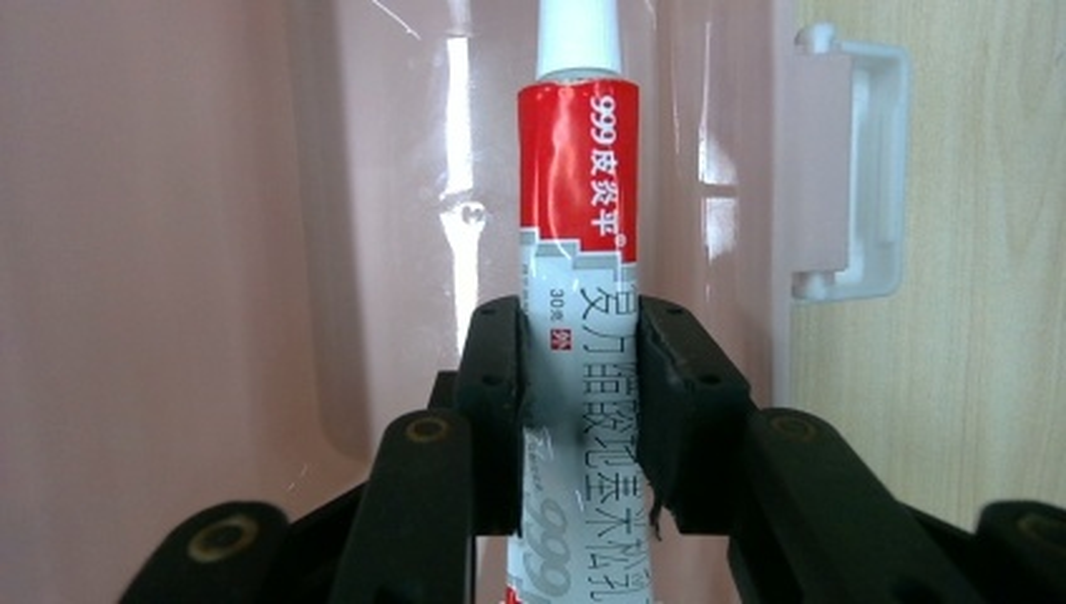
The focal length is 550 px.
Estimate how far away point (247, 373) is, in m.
0.195
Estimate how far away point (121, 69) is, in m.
0.146
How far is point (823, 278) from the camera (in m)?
0.086
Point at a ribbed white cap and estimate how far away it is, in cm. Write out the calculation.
Location: (574, 31)
Edges: (539, 40), (617, 40)
Apparent span = 617 − 539 = 78 px
Actual span ≈ 1.4 cm
Depth = focal length × actual span ÷ apparent span = 550 × 1.4 ÷ 78 = 9.9 cm
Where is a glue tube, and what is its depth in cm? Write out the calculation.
Location: (579, 547)
Edges: (521, 301), (637, 301)
Apparent span = 637 − 521 = 116 px
Actual span ≈ 2.1 cm
Depth = focal length × actual span ÷ apparent span = 550 × 2.1 ÷ 116 = 10.0 cm
